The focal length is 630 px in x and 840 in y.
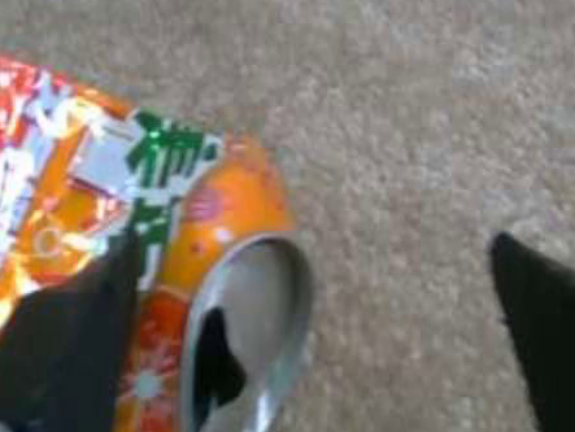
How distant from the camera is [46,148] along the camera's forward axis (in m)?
0.141

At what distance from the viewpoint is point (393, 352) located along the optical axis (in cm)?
18.1

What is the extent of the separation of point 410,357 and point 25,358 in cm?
12.0

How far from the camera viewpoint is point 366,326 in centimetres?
18.6

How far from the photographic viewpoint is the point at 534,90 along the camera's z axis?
0.801 feet

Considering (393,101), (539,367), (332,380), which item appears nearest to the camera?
(539,367)

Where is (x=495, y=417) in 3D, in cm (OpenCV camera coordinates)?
(5.7, 4.1, 17.0)

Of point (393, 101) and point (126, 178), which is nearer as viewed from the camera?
point (126, 178)

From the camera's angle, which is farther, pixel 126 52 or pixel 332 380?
pixel 126 52

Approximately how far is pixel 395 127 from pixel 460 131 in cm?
2.3

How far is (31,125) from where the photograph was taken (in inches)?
5.59

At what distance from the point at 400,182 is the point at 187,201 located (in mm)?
103

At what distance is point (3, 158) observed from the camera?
14.3cm

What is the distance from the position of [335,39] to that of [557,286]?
0.169 m

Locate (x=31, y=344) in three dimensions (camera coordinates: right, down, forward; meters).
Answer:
(-0.037, 0.014, 0.088)

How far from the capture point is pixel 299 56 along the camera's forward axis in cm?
25.4

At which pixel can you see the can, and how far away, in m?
[18, 193], 0.135 m

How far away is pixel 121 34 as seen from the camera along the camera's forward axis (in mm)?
263
